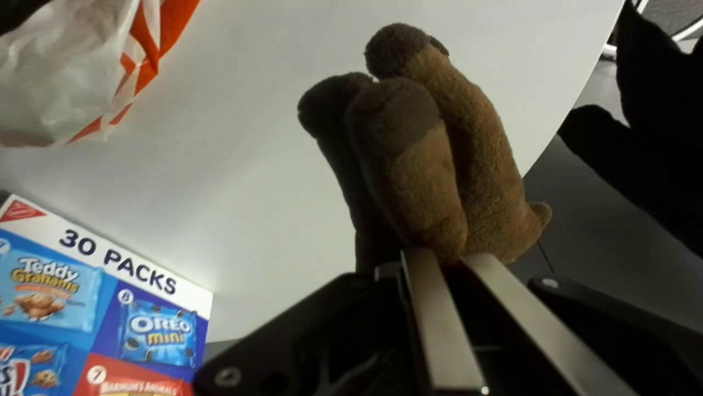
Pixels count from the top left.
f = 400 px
Going by depth from the camera, is pixel (57, 236) the nearer one relative to pixel (140, 47)? Return a boolean.
false
Going by depth from the camera, is pixel (66, 97) the nearer one relative to pixel (46, 358)? Return a boolean.
true
Going by depth from the camera, is pixel (344, 241) the nearer one relative to pixel (112, 185)? Return a boolean.
false
the depth at pixel (125, 351)? Use a full sentence.
Looking through the camera, pixel (125, 351) is about 39.0 cm away.
Could you work out the distance between pixel (140, 47) and pixel (66, 97)? Use a full sentence.
The distance of pixel (140, 47) from pixel (66, 97) is about 5.7 cm.
